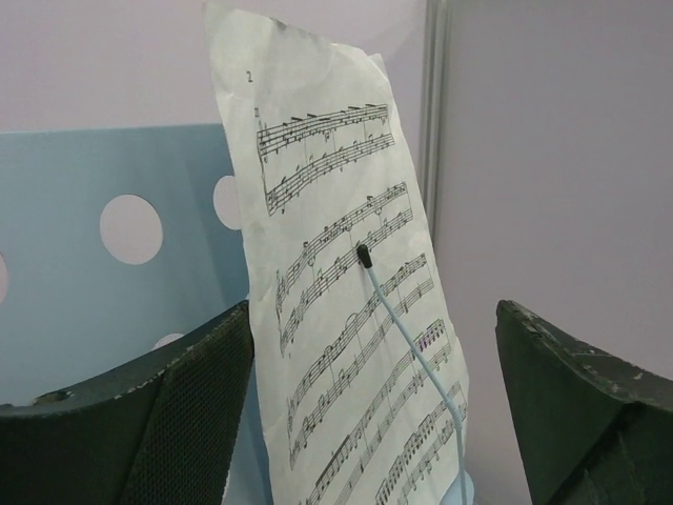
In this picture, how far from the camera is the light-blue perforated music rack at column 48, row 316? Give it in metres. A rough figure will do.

Roughly 0.12 metres

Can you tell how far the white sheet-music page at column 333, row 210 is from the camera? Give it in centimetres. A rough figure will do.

Roughly 23 centimetres

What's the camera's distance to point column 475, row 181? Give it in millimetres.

Roughly 810 millimetres

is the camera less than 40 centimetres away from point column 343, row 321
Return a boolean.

True

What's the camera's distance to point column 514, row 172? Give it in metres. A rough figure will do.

Roughly 0.74 metres

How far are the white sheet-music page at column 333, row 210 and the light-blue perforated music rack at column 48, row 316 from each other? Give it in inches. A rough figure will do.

Roughly 5 inches

